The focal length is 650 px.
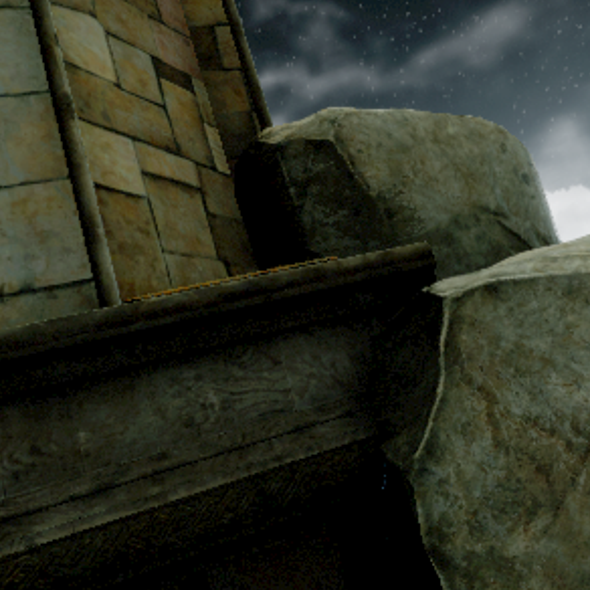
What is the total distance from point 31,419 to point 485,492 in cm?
206

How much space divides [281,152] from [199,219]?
29.3 inches

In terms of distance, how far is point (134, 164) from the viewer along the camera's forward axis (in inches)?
173

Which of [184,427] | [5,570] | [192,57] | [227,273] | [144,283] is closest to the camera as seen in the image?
[5,570]

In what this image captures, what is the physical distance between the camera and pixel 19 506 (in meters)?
3.06

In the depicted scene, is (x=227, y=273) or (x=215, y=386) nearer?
(x=215, y=386)

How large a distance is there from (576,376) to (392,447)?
36.7 inches

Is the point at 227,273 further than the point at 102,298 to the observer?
Yes

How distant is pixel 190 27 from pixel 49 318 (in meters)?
3.19

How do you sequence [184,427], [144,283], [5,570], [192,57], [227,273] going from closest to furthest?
[5,570] < [184,427] < [144,283] < [227,273] < [192,57]

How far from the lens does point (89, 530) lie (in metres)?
2.88

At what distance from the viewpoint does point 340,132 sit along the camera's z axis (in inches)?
174

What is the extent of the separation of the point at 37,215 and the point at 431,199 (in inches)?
95.3

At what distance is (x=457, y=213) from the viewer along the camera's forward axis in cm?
458

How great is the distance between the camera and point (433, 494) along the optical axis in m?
2.75

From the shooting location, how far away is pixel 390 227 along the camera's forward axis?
433 centimetres

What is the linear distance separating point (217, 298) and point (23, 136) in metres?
1.38

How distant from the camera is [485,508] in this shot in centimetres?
270

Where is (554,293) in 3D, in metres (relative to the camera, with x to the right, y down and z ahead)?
(1.25, -0.01, 2.93)

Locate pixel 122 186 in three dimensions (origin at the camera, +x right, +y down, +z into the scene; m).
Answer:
(-1.00, -0.66, 4.22)

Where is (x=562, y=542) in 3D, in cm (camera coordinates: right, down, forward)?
(116, 107, 262)

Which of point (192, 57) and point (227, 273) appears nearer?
point (227, 273)

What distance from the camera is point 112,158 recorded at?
167 inches
